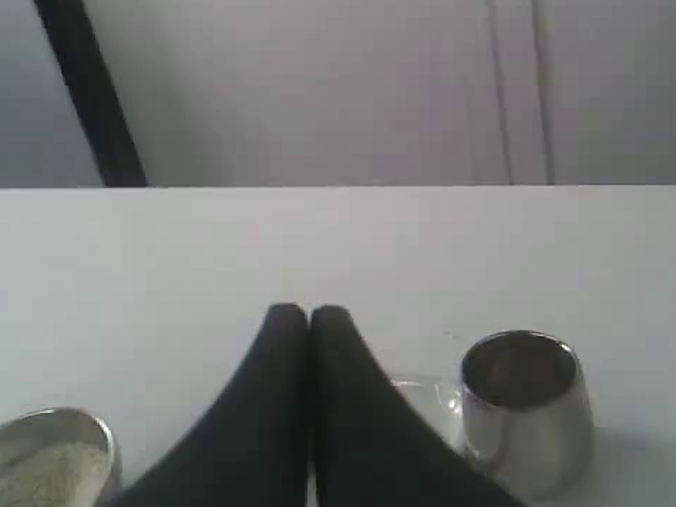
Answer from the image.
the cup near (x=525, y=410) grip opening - 0.07m
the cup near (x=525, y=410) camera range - 0.40m
